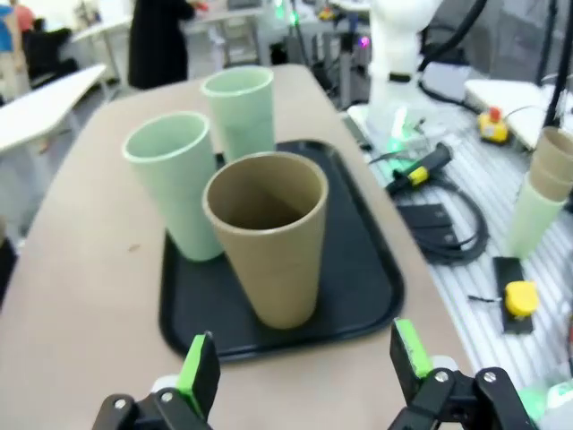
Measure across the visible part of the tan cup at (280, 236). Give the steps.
Physical size ~ 7.8 cm
Edges: (229, 262), (325, 214)
Size in pixels = sqrt((325 - 229)**2 + (262 - 214)**2) = 107 px
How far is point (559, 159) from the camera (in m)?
0.345
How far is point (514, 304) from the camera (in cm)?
41.2
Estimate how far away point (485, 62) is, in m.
2.817
